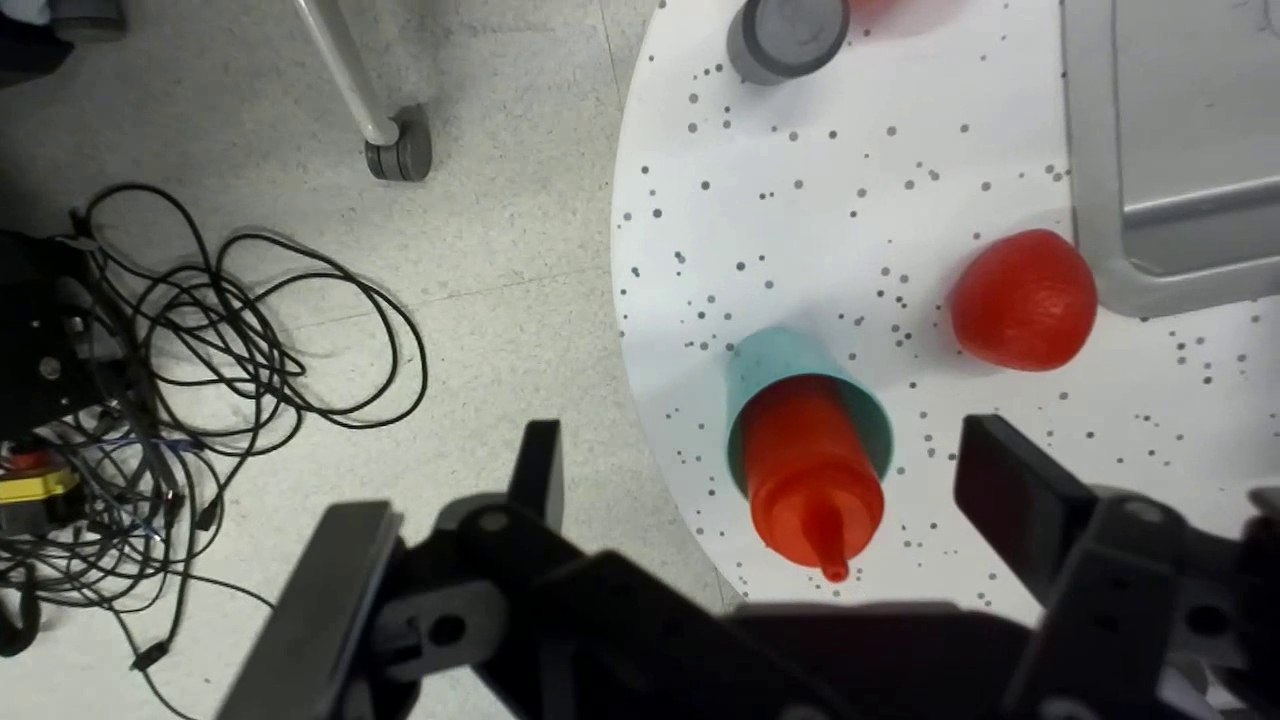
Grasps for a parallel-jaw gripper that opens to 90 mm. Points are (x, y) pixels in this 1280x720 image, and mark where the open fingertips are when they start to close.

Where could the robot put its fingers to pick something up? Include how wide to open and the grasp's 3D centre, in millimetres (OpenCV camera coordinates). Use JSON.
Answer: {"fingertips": [[711, 422], [928, 541]], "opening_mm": 68, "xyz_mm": [49, 33, 196]}

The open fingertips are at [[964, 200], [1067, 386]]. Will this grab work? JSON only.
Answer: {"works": true}

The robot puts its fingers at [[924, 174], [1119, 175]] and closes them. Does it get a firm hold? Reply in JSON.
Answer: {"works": false, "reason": "misses"}

